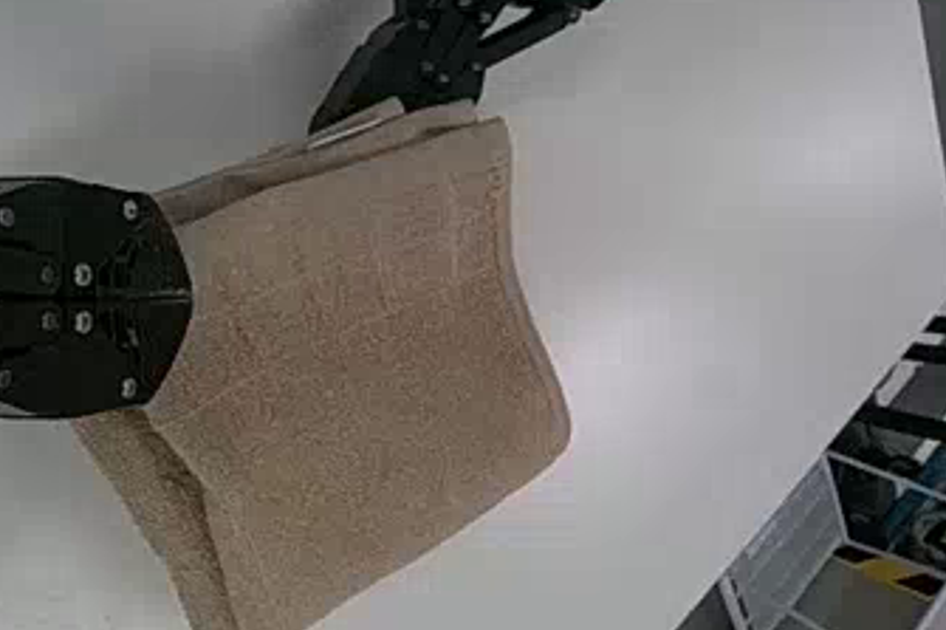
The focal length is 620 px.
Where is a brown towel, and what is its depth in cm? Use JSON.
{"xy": [354, 416], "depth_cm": 26.0}
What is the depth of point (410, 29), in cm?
23.5
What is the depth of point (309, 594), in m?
0.254
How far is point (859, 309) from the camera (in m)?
0.510
